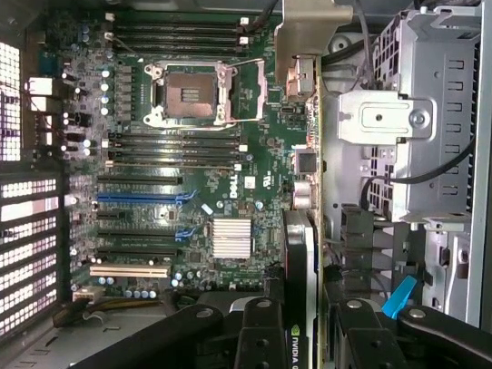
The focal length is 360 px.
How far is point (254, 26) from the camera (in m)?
0.379
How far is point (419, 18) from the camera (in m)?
0.271
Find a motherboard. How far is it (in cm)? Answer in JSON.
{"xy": [188, 150], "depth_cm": 39.9}
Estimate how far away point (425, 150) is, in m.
0.326
